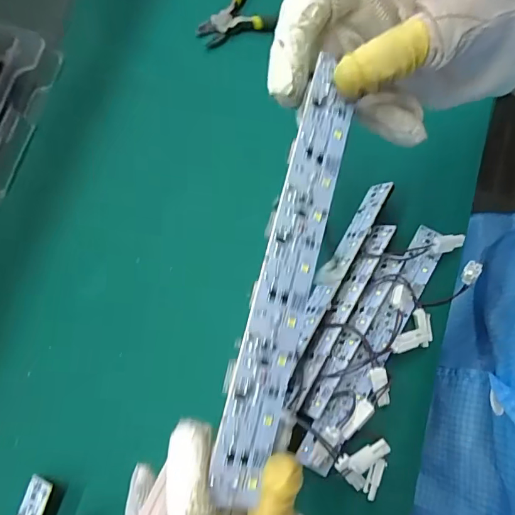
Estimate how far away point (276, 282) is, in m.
0.177
